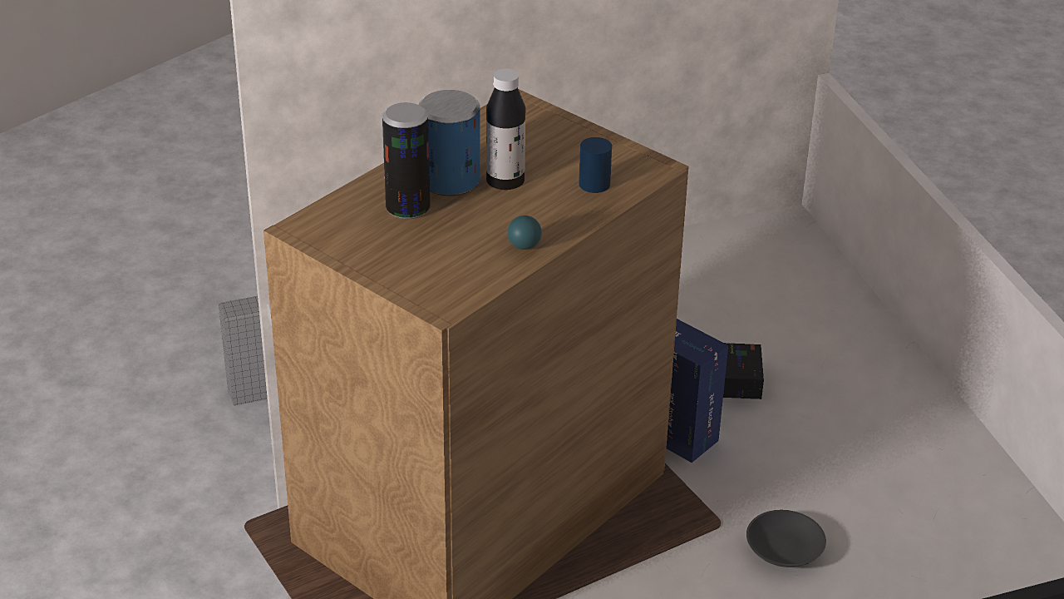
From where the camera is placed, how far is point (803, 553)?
95.65 inches

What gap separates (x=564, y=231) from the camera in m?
2.137

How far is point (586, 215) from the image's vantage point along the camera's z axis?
7.104ft

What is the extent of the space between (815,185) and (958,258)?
0.455 m

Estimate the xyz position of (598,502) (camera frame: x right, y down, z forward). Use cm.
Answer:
(8.9, 27.4, 243.4)

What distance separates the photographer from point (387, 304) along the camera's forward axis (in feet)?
6.648

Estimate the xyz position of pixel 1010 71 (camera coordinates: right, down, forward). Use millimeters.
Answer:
(1356, -644, 5121)

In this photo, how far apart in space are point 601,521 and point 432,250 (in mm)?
552

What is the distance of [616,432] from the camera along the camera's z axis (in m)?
2.390

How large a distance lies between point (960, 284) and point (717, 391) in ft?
1.337

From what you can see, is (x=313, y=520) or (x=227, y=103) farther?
(x=227, y=103)

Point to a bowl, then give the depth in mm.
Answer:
(785, 538), 2452 mm

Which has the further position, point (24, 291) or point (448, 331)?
point (24, 291)

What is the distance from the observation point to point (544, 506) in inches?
91.38

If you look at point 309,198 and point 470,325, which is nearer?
point 470,325

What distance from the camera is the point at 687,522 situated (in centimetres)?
247.5

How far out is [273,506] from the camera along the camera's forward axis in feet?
11.985

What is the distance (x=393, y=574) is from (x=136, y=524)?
1454mm
